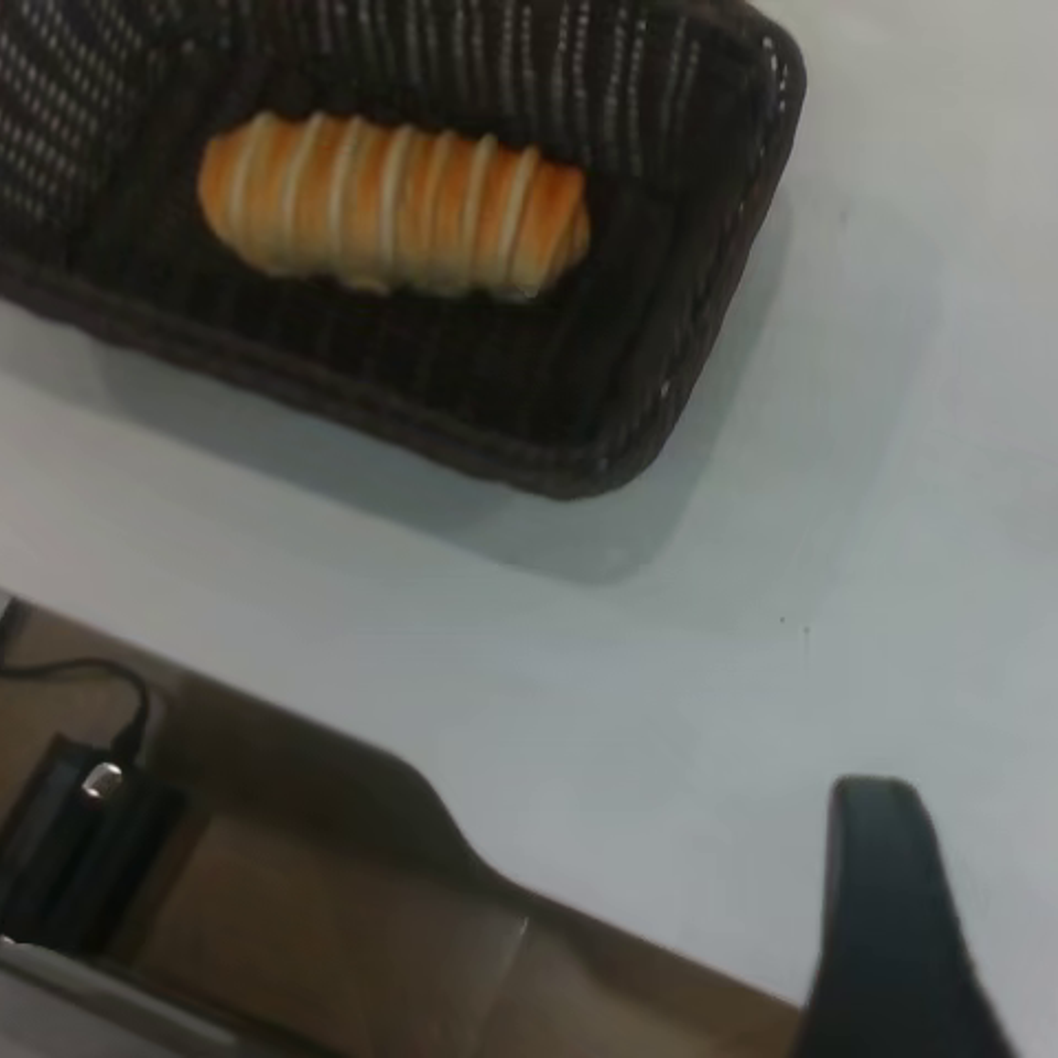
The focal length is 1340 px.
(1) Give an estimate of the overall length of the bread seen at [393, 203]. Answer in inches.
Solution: about 5.9 inches
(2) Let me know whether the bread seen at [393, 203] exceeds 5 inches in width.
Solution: no
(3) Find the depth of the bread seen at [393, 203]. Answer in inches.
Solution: about 19.5 inches
